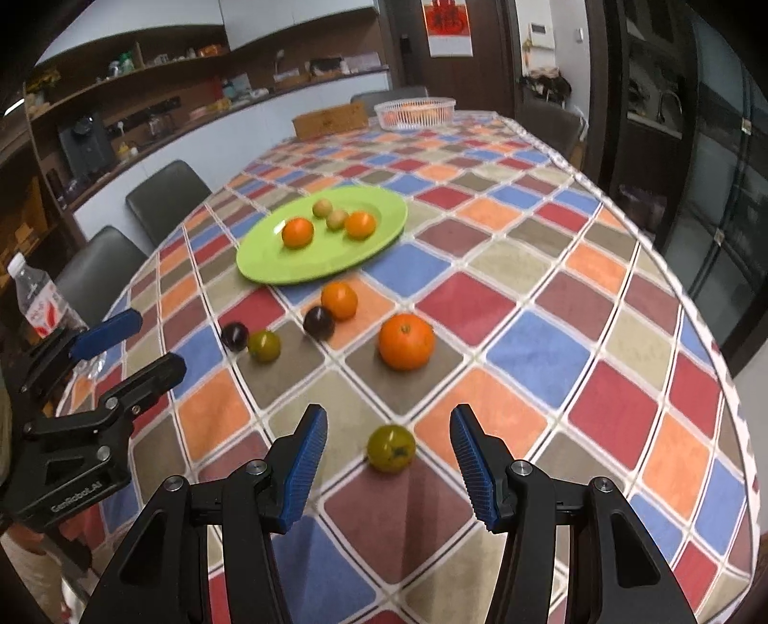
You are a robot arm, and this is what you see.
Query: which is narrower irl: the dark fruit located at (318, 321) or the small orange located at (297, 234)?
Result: the dark fruit
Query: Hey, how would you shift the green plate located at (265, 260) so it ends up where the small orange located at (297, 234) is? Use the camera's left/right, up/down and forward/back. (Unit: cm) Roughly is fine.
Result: right by 4 cm, up by 3 cm and back by 0 cm
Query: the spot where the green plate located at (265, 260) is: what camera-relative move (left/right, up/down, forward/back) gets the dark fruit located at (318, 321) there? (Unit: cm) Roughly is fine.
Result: left by 9 cm, up by 8 cm and forward by 10 cm
